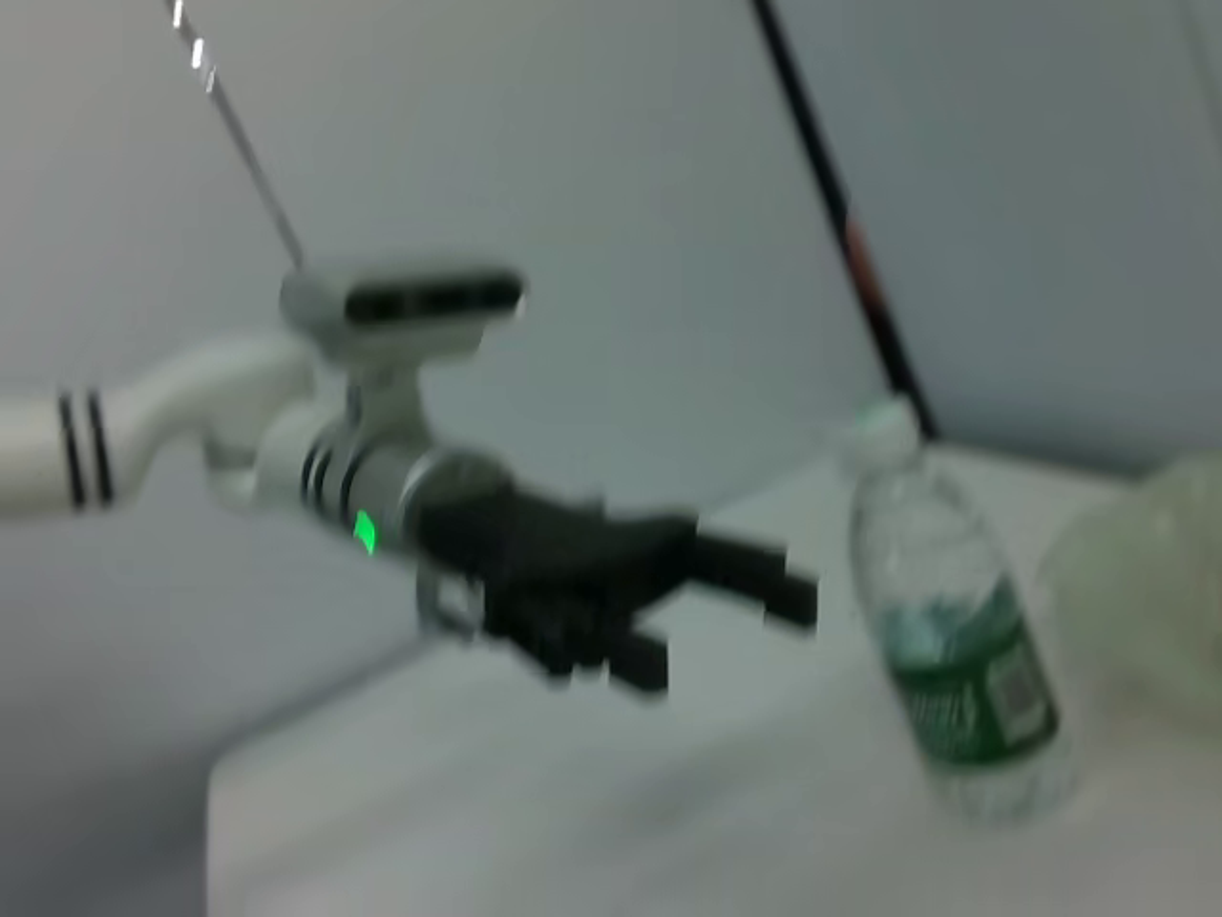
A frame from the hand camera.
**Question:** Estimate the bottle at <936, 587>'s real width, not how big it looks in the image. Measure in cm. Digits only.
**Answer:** 5.5

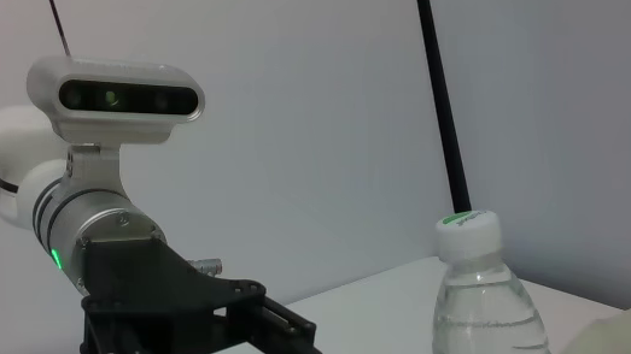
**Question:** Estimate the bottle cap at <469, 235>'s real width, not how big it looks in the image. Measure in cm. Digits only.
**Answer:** 3.0

